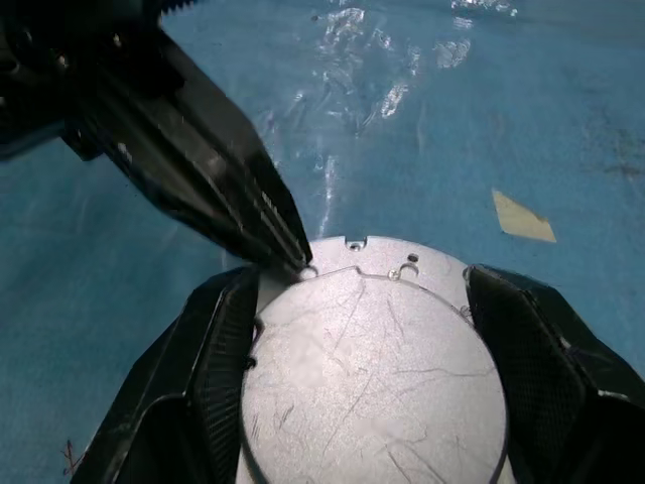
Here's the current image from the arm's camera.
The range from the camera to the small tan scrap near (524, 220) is 15.7 cm.
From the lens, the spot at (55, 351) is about 11.3 cm away.
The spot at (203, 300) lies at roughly 8.0 cm from the camera.
